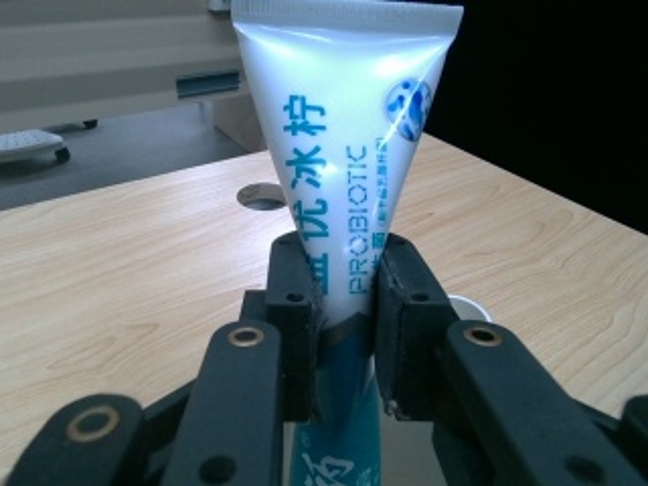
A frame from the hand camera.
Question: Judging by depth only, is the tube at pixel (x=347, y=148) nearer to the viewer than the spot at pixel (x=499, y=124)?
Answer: Yes

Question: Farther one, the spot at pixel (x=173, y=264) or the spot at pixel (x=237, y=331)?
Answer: The spot at pixel (x=173, y=264)

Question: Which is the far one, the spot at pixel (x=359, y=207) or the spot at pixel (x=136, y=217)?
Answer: The spot at pixel (x=136, y=217)

